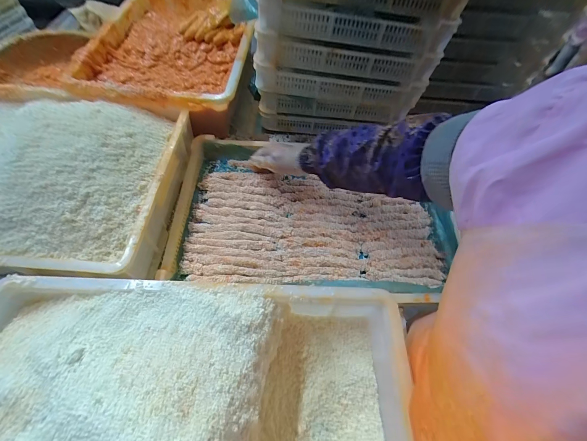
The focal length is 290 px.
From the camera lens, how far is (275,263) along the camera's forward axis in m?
0.57

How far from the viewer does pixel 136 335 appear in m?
0.39

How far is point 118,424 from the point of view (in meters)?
0.31

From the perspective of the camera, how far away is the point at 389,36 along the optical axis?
1.934 ft

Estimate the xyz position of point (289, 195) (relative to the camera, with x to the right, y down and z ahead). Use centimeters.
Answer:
(-1.0, -5.7, 66.0)

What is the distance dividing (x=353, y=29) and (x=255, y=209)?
416 millimetres

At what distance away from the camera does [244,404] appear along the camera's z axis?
35.6cm

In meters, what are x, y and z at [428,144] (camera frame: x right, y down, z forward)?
(0.179, -0.101, 0.380)

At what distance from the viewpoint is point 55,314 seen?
41.7cm

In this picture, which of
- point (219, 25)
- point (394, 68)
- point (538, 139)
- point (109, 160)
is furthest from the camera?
point (219, 25)

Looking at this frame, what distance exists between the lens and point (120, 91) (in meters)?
0.68

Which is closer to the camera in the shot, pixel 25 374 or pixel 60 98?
pixel 25 374

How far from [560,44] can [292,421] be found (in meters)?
1.26

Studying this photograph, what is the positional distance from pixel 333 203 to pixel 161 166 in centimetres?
36.8

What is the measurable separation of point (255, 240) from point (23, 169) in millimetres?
405

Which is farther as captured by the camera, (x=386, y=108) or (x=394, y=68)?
(x=386, y=108)

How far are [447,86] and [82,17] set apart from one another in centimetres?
132.7

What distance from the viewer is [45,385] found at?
0.33 metres

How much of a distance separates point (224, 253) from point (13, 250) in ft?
1.08

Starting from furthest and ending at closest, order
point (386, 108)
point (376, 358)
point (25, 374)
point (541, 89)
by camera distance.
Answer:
point (386, 108) → point (376, 358) → point (25, 374) → point (541, 89)

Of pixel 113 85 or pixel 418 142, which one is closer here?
pixel 418 142

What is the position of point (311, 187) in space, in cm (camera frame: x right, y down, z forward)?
(4.3, -7.9, 67.5)

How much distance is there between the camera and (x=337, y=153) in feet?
1.61
